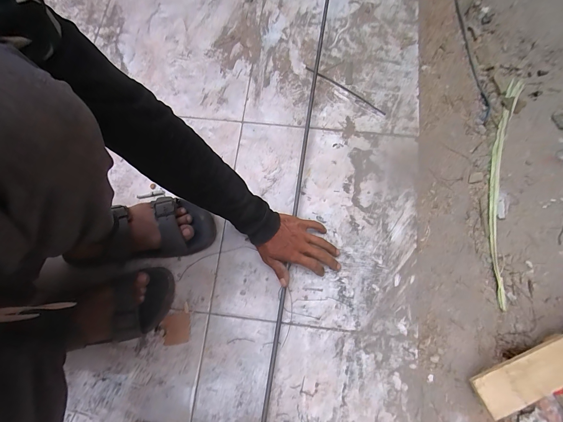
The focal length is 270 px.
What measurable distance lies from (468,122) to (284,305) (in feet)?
1.892

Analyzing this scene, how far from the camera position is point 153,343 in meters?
0.489

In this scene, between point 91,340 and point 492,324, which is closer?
point 91,340

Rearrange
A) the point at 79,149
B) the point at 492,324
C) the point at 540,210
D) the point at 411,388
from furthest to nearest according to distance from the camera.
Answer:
the point at 540,210 > the point at 492,324 > the point at 411,388 > the point at 79,149

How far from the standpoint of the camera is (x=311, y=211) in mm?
546

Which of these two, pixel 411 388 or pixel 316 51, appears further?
pixel 316 51

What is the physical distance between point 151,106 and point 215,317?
369mm

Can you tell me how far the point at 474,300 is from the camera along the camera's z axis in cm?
50.9

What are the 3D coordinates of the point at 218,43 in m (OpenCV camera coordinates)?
(-0.151, -0.400, 0.655)

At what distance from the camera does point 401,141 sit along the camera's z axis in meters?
0.591

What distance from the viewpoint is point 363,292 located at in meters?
0.503

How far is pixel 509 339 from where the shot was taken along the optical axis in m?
0.520

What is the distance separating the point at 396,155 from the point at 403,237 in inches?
6.95

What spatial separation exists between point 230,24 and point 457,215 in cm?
66.7

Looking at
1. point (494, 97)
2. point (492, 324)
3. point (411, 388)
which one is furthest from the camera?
point (494, 97)

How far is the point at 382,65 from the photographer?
0.627 metres

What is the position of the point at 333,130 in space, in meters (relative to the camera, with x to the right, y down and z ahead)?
(0.112, -0.172, 0.588)

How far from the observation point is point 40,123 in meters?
0.165

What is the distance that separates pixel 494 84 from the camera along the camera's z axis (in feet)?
2.187

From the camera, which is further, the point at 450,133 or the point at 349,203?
the point at 450,133

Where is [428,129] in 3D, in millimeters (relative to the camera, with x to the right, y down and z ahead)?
(320, -177, 599)

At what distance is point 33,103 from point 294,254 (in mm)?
385

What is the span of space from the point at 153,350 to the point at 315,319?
29.2 cm
